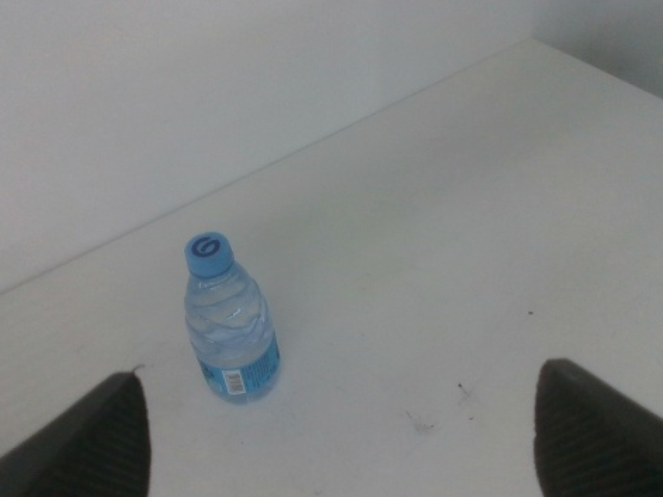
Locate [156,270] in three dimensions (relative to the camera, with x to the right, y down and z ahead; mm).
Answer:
(-181, 23, 658)

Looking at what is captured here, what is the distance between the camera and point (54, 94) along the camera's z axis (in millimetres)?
565

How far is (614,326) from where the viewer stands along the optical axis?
55.7cm

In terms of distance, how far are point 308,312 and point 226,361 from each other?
0.437 ft

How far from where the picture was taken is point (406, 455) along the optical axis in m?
0.50

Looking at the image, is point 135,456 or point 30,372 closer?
point 135,456

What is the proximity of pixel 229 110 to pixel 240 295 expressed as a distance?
295 millimetres

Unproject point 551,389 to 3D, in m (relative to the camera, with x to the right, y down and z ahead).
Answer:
(0.038, 0.024, 0.111)

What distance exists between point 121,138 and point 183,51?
0.10 meters

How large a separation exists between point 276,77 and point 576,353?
41.6cm

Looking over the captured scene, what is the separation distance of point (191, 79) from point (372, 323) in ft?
1.00

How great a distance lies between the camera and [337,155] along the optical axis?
30.09 inches

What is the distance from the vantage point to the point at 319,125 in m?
0.78

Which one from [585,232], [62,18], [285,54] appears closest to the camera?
[62,18]

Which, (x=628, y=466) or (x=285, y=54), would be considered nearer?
(x=628, y=466)

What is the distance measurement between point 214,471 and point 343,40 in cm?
48.3

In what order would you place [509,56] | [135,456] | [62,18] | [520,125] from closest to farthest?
[135,456], [62,18], [520,125], [509,56]

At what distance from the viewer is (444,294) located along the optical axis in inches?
23.66

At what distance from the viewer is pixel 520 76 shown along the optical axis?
0.84 meters

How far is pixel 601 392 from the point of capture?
101mm

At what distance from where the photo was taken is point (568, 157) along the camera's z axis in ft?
2.34

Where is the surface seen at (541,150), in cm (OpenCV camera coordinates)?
(23.8, -11.1, 72.9)
